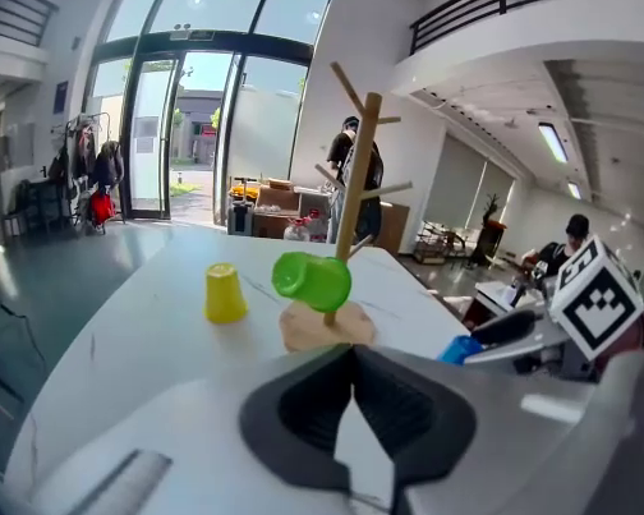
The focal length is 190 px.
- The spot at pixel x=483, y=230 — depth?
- 328.6 cm
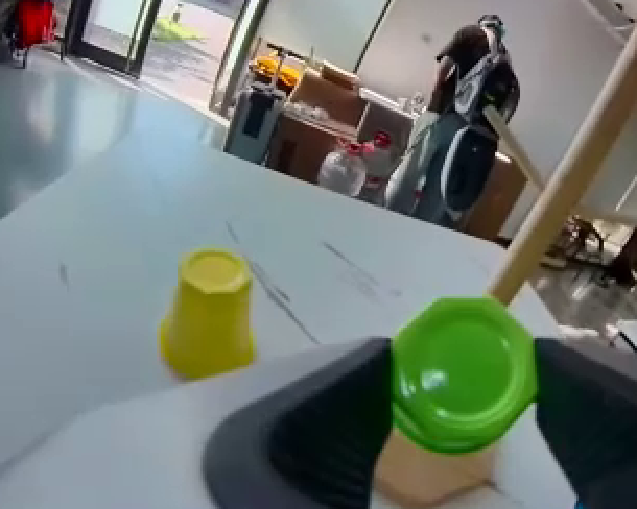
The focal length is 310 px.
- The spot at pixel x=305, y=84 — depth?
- 203.4 cm
